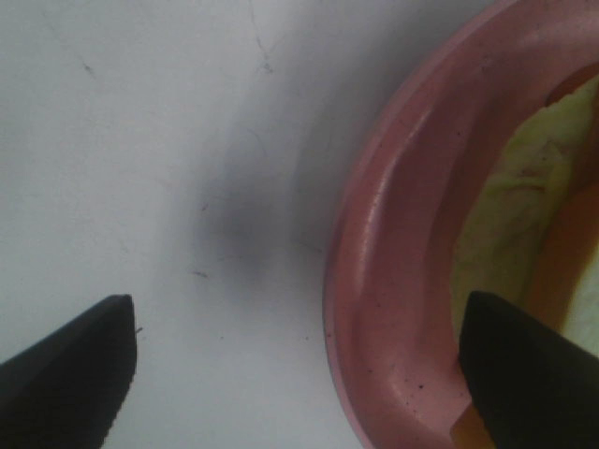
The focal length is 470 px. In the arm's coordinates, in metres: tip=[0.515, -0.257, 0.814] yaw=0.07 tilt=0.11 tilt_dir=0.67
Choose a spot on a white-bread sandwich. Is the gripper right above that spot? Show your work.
White-bread sandwich: at (524, 196)
Where the gripper would land: (282, 247)
Error right in the picture ≈ 0.076 m
Error up in the picture ≈ 0.025 m
Picture right, in the arm's axes = (cos(yaw), sin(yaw)) = (cos(0.07), sin(0.07)) = (0.998, 0.070)
Picture up, in the arm's axes = (-sin(yaw), cos(yaw)) = (-0.070, 0.998)
Move = error right × picture right + error up × picture up = 0.076 × (0.998, 0.070) + 0.025 × (-0.070, 0.998) = (0.074, 0.030) m
Goal = tip + move = (0.515, -0.257) + (0.074, 0.030) = (0.589, -0.227) m
Length of the move = √(0.074² + 0.030²) = 0.080 m
Lined up (within 0.02 m)? 0.080 ≥ 0.02, so no
